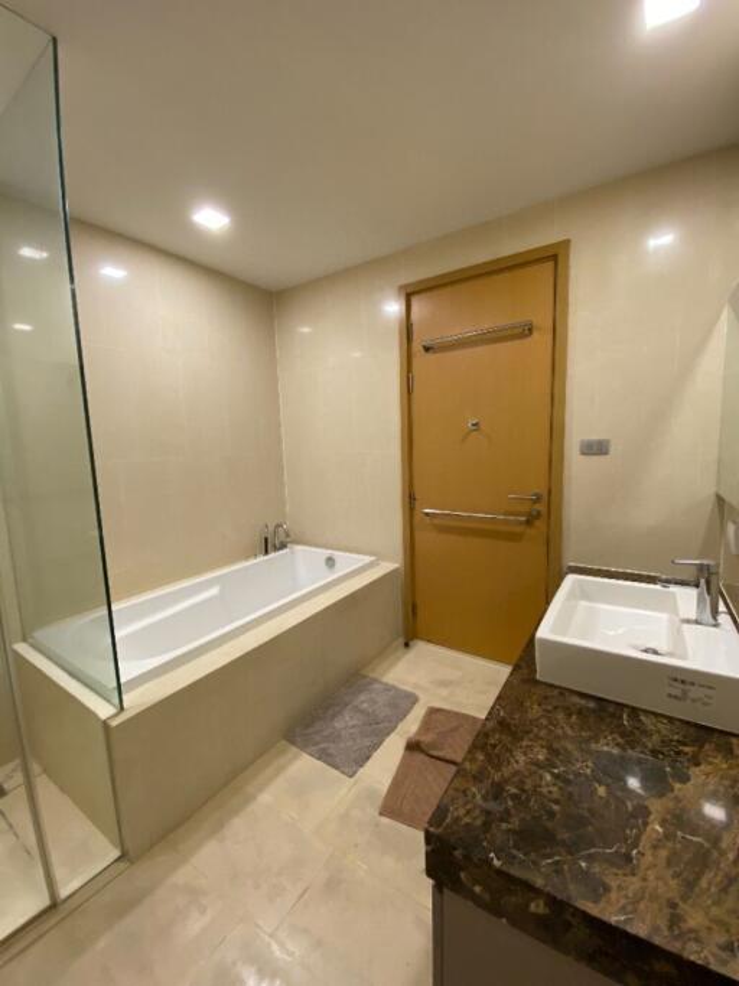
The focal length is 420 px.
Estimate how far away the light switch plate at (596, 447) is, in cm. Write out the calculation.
Edges: (578, 447), (610, 447)
Physical size: about 15.4 cm
Size in the image = 610 - 578 = 32 px
Depth = focal length * physical size / size in the image = 420 * 15.4 / 32 = 202.1 cm
